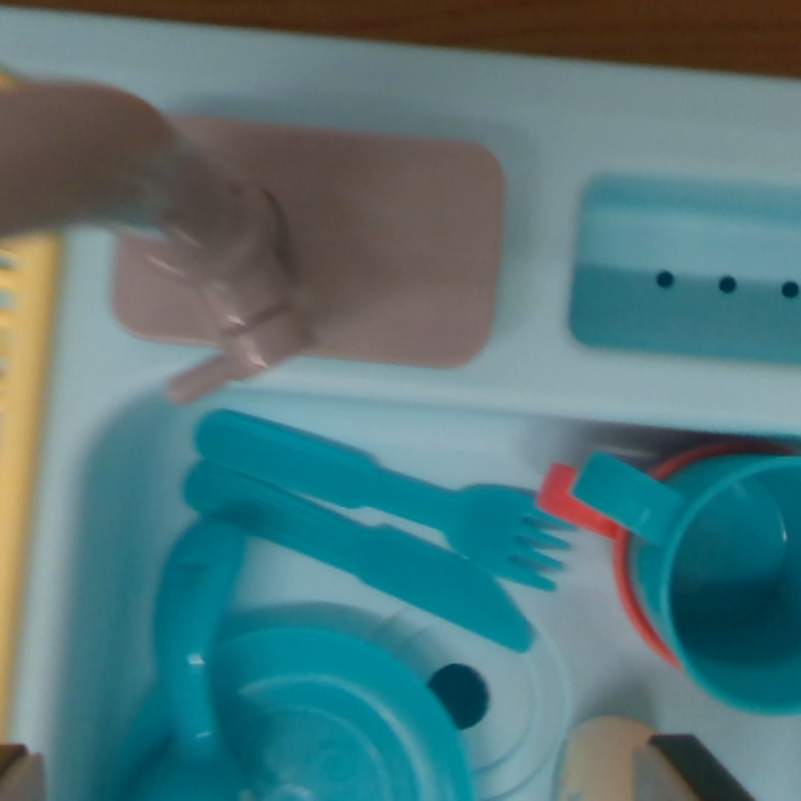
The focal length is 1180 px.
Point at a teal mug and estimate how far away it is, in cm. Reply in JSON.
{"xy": [769, 560], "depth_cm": 30.5}
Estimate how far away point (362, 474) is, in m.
0.326
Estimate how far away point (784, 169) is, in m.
0.265
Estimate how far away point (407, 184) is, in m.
0.249
